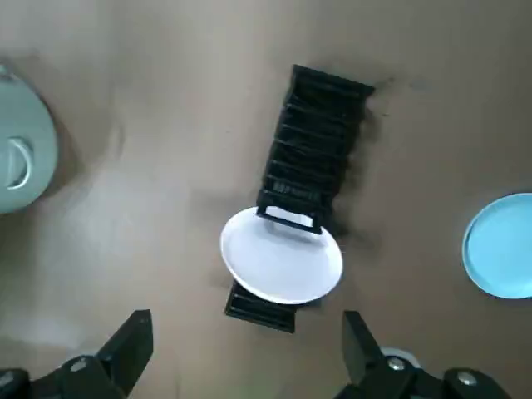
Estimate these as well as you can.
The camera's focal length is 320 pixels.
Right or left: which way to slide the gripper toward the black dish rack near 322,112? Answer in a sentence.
From the hand's current position, the black dish rack near 322,112 is to the right.
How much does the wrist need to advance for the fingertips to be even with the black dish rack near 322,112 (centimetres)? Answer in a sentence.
Along the gripper's pointing direction, the black dish rack near 322,112 lies ahead of the fingertips by 36.4 centimetres.
